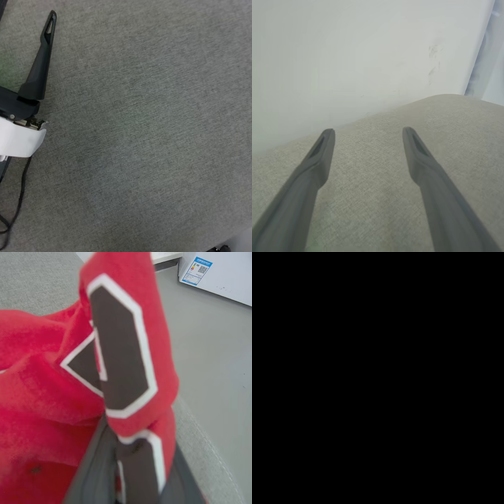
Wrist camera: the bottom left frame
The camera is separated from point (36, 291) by 17.4 centimetres.
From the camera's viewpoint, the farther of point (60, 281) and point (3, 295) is point (60, 281).
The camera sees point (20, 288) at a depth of 17.0 centimetres.
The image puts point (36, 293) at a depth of 17.2 centimetres.
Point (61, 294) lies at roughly 18.1 centimetres from the camera.
